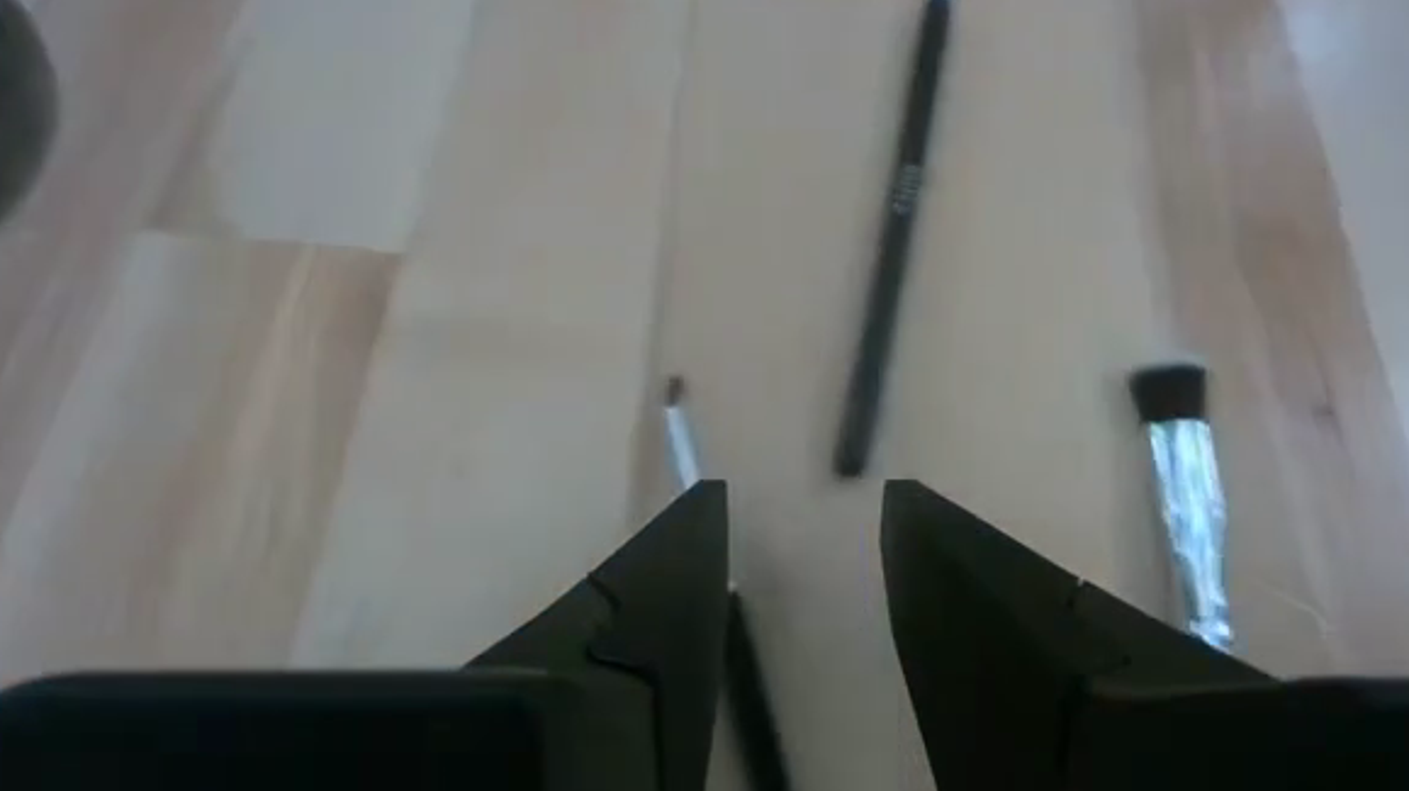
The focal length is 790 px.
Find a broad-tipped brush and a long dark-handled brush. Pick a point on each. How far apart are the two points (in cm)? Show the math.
Broad-tipped brush: at (1179, 483), depth ~ 12.8 cm
Long dark-handled brush: at (894, 205), depth ~ 14.7 cm
Gap across the image ~ 6.6 cm
Depth gap = 14.7 - 12.8 = 1.9 cm
Distance = sqrt(gap across the image**2 + depth gap**2) = sqrt(6.6**2 + 1.9**2) = 6.9 cm
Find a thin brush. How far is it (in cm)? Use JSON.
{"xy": [687, 456], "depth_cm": 12.5}
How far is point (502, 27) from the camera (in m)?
0.156
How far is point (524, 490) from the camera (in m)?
0.120
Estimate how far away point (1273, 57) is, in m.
0.173
